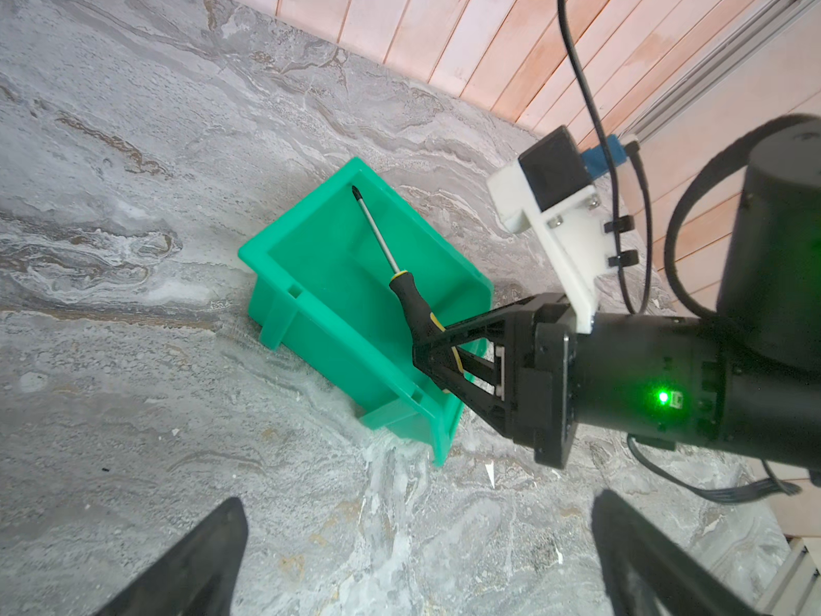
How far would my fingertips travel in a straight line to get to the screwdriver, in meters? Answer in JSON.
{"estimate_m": 0.131}

